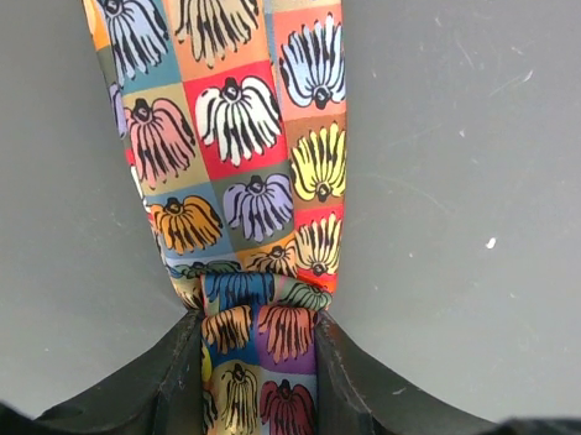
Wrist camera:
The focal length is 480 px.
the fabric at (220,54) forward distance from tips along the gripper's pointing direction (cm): 1.8
